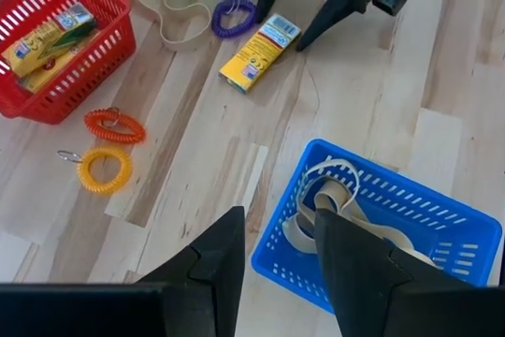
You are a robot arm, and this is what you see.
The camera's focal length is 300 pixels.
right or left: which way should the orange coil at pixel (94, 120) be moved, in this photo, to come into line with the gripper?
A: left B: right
B
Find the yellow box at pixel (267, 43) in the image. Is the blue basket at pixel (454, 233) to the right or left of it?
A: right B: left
A
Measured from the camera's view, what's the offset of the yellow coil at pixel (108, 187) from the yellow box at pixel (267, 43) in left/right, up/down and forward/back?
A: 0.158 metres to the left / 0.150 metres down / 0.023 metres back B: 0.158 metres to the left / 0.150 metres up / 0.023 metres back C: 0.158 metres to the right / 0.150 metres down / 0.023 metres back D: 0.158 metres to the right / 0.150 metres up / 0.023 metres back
A
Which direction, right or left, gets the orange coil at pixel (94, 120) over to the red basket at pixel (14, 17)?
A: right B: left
B
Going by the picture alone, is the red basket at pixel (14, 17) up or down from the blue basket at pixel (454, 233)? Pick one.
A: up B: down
A
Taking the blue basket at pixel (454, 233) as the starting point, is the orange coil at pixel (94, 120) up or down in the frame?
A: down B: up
B
